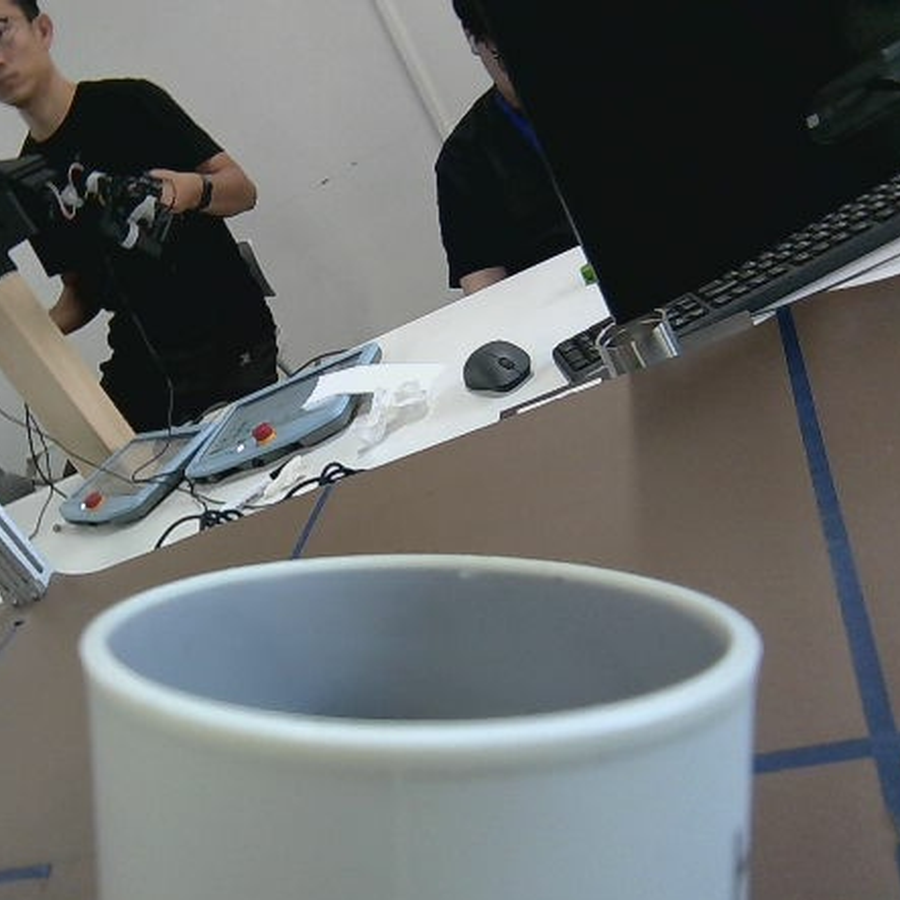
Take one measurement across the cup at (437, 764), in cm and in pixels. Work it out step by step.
True span ≈ 7.7 cm
Endpoints: (94, 764), (750, 764)
Apparent span = 750 − 94 = 656 px
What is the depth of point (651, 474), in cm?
60.5
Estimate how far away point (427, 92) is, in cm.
250.6
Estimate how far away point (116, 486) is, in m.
1.553
